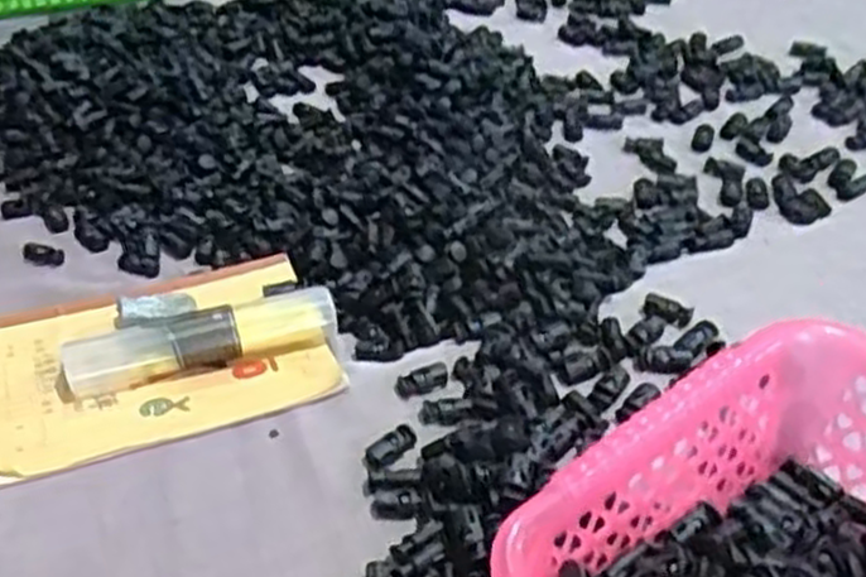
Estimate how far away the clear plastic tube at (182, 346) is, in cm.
54.9
